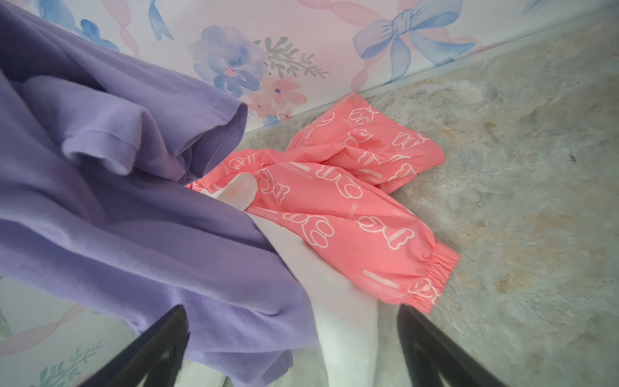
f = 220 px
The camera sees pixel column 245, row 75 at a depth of 44 centimetres.
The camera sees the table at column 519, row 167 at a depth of 25 centimetres.
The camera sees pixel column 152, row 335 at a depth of 7 centimetres.
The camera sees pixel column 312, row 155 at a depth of 32 centimetres.
